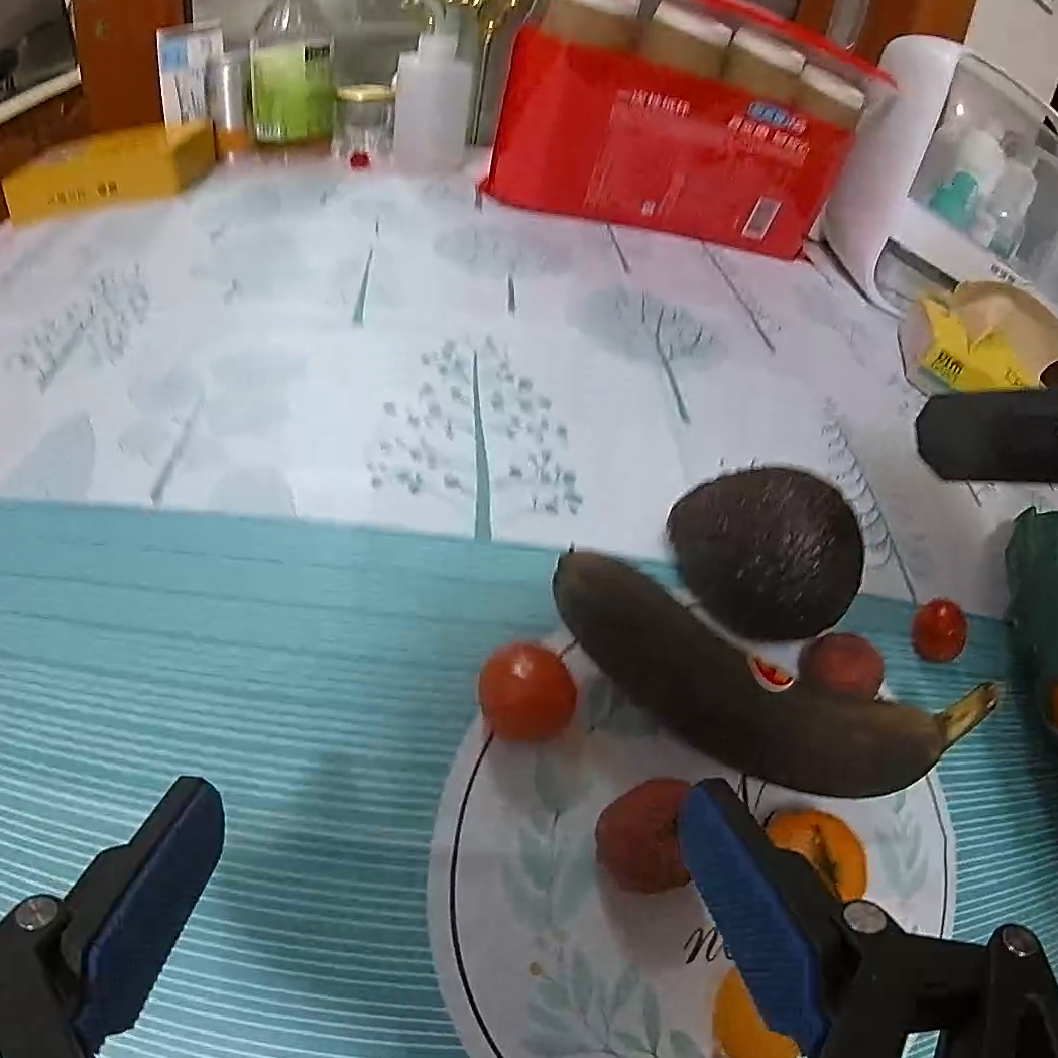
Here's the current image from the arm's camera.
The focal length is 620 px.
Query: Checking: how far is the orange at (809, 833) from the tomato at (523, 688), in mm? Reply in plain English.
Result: The tomato at (523, 688) lies at a distance from the orange at (809, 833) of about 92 mm.
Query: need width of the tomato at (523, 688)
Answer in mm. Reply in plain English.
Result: To fit around the tomato at (523, 688), the fingers should spread 28 mm.
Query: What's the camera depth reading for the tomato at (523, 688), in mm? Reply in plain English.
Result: In this image, the depth of the tomato at (523, 688) is roughly 167 mm.
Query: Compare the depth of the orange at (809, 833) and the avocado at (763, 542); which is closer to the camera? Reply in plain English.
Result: Between the orange at (809, 833) and the avocado at (763, 542), the one that comes first in depth is the orange.
